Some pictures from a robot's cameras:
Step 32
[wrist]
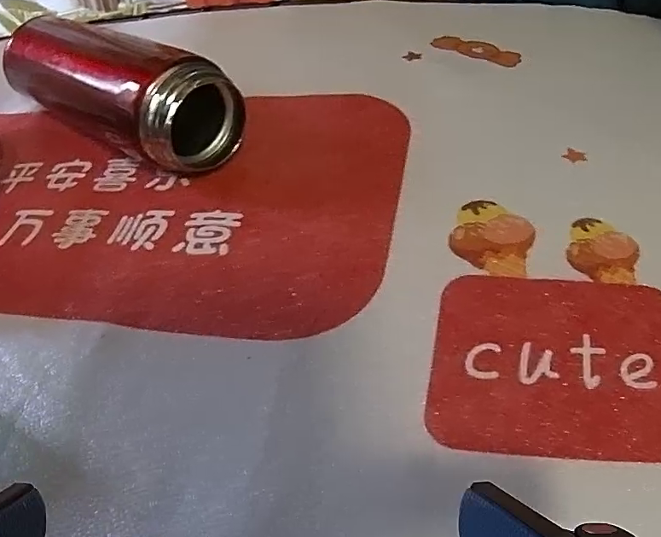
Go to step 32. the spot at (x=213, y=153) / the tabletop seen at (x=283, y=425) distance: 15.1 cm.
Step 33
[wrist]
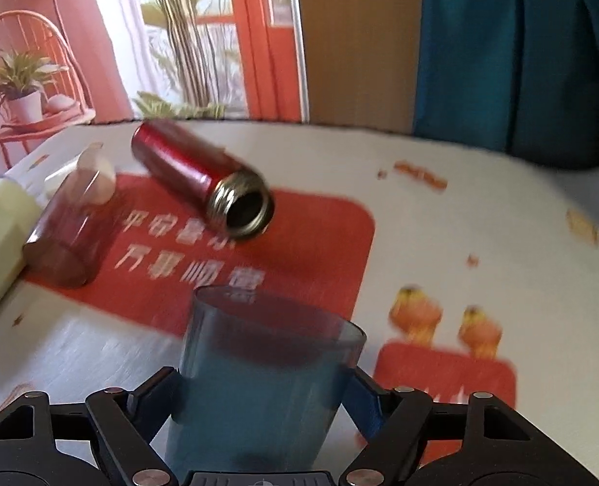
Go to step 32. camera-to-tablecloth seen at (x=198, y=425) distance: 21.2 cm.
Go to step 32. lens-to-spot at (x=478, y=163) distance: 29.7 cm.
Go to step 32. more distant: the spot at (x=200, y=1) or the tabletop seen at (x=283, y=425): The spot at (x=200, y=1).
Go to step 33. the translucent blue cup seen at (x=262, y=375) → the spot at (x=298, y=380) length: 1.1 cm.
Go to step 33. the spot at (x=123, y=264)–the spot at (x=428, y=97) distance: 37.5 cm.
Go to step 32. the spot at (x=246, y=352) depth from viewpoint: 23.3 cm.
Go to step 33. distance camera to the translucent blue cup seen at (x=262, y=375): 10.1 cm.
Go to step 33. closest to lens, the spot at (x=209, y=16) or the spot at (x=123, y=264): The spot at (x=123, y=264).
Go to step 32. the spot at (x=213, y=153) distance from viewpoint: 30.5 cm.
